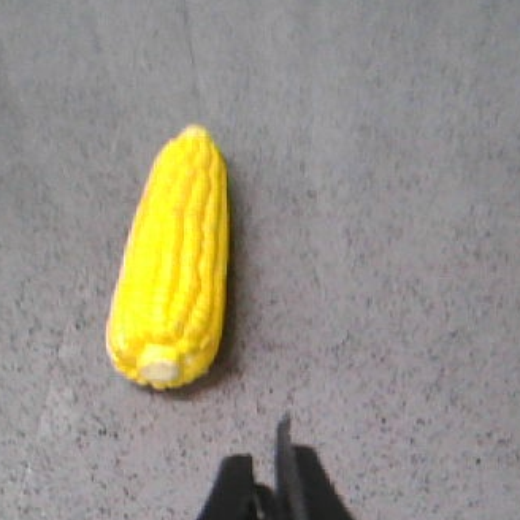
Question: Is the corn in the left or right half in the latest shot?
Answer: left

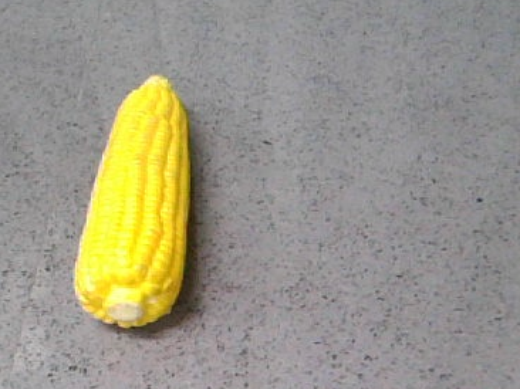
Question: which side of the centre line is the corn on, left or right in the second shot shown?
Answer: left

